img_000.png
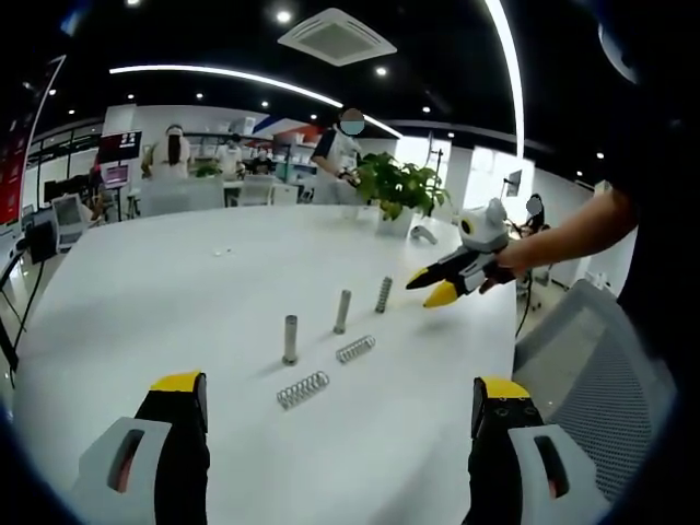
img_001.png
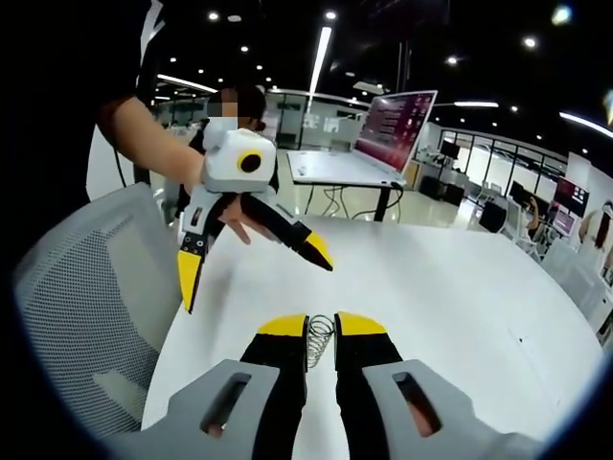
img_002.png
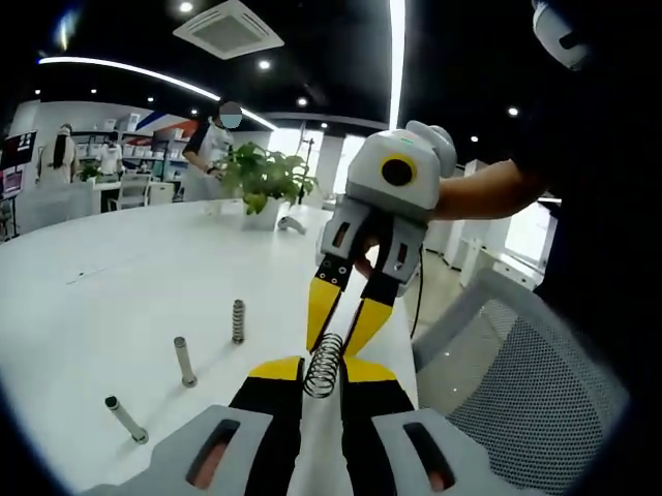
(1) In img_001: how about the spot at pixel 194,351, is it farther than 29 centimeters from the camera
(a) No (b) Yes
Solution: a
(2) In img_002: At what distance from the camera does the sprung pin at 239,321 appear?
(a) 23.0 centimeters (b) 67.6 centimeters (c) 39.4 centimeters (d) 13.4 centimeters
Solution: a
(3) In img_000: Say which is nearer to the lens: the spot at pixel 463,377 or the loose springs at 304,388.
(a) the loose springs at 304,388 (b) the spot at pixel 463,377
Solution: a
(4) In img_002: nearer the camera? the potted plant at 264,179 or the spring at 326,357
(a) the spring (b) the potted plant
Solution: a
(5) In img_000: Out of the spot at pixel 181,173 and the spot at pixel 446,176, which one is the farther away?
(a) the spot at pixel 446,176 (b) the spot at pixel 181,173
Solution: a
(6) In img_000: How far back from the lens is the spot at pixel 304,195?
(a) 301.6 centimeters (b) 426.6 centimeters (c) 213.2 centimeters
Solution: b
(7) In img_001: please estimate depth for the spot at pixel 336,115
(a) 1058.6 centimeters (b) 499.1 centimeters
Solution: b
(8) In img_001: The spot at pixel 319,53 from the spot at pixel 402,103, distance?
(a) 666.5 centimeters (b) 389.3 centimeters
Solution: b
